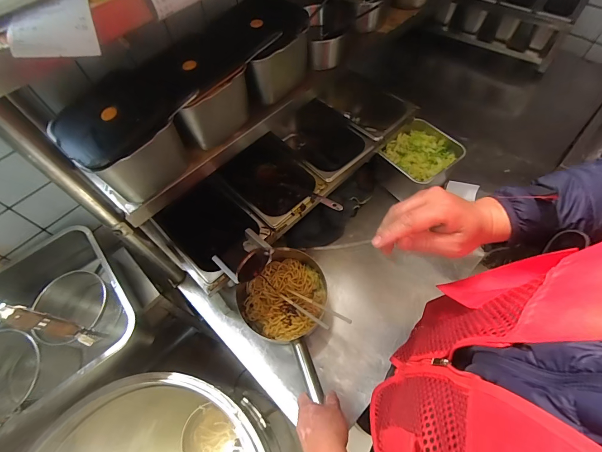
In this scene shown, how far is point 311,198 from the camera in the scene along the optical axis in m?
0.73

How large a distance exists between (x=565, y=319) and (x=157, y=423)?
37.06 inches

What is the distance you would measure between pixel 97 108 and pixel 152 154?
0.326ft

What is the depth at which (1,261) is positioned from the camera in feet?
2.46

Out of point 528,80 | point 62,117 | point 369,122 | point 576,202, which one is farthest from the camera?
point 528,80

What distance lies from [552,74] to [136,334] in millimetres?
1661

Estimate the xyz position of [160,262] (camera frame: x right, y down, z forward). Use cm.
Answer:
(-32.7, 8.4, 73.8)

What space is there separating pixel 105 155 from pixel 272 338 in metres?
0.47

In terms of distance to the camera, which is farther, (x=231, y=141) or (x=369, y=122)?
(x=369, y=122)

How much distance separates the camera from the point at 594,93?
125.5 centimetres

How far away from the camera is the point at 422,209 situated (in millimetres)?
371

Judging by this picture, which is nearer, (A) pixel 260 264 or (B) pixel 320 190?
(A) pixel 260 264

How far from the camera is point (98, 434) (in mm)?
749

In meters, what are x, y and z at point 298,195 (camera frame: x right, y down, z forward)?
(-0.007, -0.075, 0.785)

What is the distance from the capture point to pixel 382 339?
718 millimetres

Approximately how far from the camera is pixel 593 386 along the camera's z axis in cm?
17.1

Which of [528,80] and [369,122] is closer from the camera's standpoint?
[369,122]

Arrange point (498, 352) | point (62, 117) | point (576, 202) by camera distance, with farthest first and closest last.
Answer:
point (62, 117) → point (576, 202) → point (498, 352)

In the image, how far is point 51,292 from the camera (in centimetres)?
68.9

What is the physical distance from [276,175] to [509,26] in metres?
0.95

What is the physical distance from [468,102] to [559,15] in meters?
0.38

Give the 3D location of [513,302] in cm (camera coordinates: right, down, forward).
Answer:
(19.6, 7.1, 29.1)

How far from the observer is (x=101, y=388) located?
2.263 feet
